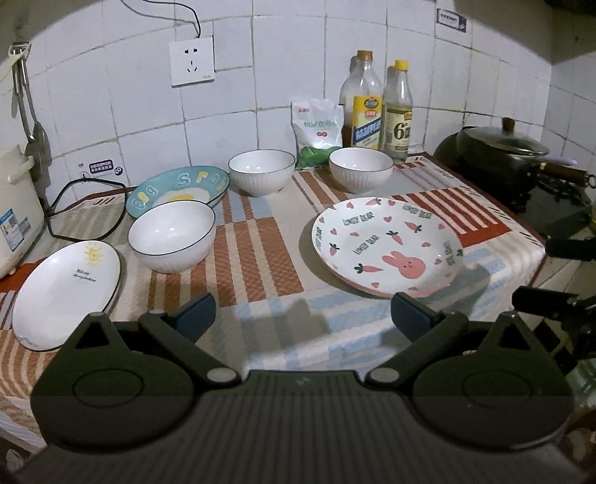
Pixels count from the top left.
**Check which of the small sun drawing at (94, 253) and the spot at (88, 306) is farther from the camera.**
the small sun drawing at (94, 253)

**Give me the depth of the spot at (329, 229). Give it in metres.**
about 0.378m

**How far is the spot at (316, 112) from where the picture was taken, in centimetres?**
about 55.8cm

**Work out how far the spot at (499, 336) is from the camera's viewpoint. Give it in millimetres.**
about 65mm

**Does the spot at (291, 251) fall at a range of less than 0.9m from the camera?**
yes

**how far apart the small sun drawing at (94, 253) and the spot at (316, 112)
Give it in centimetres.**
about 50.1cm

